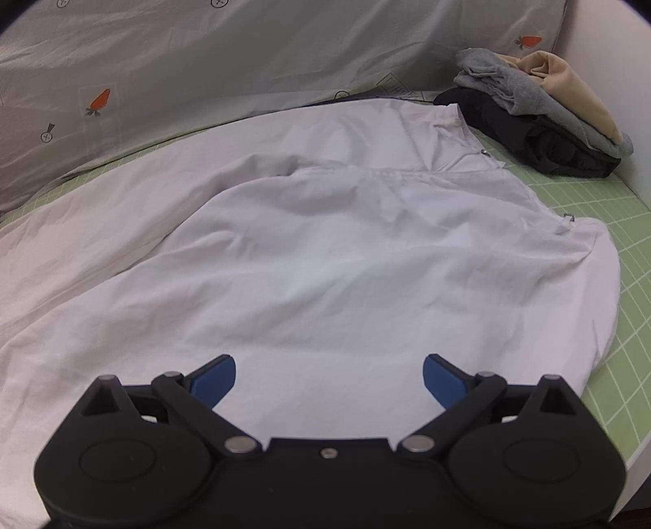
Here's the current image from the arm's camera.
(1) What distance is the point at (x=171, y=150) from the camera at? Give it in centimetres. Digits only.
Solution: 39.8
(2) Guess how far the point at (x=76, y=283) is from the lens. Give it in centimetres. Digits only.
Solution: 21.4
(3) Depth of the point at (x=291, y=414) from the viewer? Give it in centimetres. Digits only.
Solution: 17.5
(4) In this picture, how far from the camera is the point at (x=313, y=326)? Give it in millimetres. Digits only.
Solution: 208
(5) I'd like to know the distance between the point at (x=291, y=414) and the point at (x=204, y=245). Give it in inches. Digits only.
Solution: 5.8
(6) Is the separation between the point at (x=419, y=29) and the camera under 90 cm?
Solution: yep
